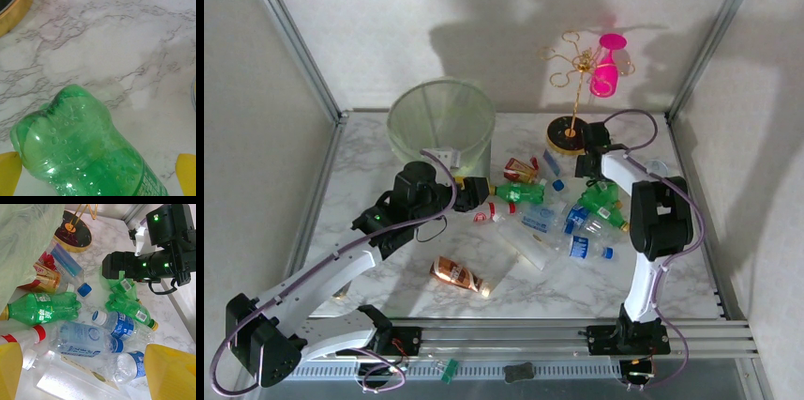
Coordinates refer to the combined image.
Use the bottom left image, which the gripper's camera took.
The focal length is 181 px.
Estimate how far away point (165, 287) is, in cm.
73.2
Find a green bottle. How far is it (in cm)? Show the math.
Pixel: (43, 308)
Opposite edges: (41, 293), (42, 323)
Apparent size = √((42 − 41)² + (323 − 293)²) = 30 px
Real size ≈ 5.6 cm
Distance from the camera = focal length × real size ÷ apparent size = 181 × 5.6 ÷ 30 = 33.8 cm
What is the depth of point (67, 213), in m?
0.567
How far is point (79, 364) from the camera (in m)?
0.319
